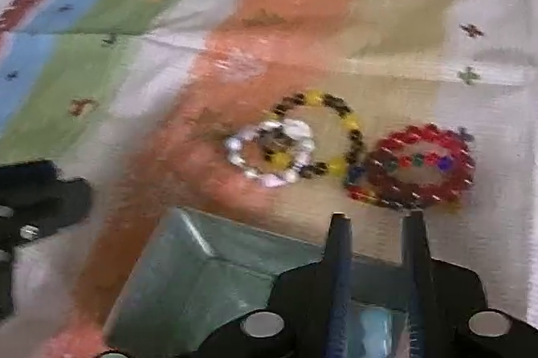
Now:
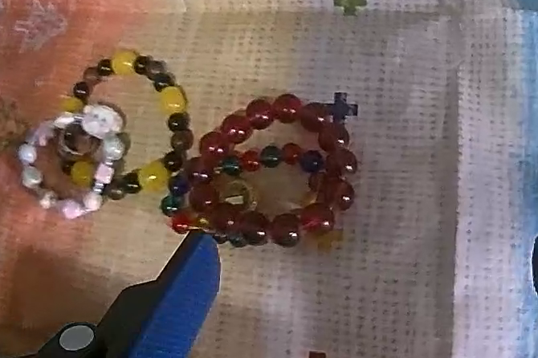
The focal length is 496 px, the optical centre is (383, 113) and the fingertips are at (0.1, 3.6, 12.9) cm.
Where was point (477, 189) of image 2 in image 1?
out of view
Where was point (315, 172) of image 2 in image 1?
[447, 169]
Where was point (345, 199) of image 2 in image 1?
[466, 185]
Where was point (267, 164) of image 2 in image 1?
[415, 163]
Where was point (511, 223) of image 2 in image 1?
out of view
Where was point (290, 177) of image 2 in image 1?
[430, 171]
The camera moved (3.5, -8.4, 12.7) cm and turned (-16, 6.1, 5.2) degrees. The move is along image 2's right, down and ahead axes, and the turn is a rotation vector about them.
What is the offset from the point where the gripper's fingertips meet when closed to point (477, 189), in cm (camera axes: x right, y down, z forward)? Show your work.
Match in image 1: out of view, so can't triangulate
Depth ≈ 20.5 cm
Right of the camera = (x - centre x) × depth / focal length = (477 - 383) × 20.5 / 496 = 3.9 cm
Down from the camera = (y - centre y) × depth / focal length = (189 - 113) × 20.5 / 496 = 3.1 cm
From the fingertips = (right, down, depth) - fingertips = (3.9, 3.1, 20.5) - (0.1, 3.6, 12.9) = (3.8, -0.5, 7.6) cm
Between the fingers? no
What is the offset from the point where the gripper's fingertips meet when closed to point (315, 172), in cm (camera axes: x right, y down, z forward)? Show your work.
Match in image 1: (447, 169)
Lens distortion: small
Without the rotation = (447, 169) rotated by (16, -6.1, -5.2) degrees = (392, 26)
Disparity in y = 26 - 172 = -146 px
Pixels from centre = 26 - 113 = -87 px
Depth = (focal length × move down - pixels from centre × move ahead) / disparity = (496 × (-8.4) - (-87) × 12.7) / (-146) = (-4166.4 - (-1104.9)) / (-146) = -3061.5 / (-146) = 21.0 cm
Right of the camera = (x - centre x) × depth / focal length = (315 - 383) × 21.0 / 496 = -2.9 cm
Down from the camera = (y - centre y) × depth / focal length = (172 - 113) × 21.0 / 496 = 2.5 cm
From the fingertips = (right, down, depth) - fingertips = (-2.9, 2.5, 21.0) - (0.1, 3.6, 12.9) = (-3.0, -1.1, 8.1) cm
Between the fingers? no
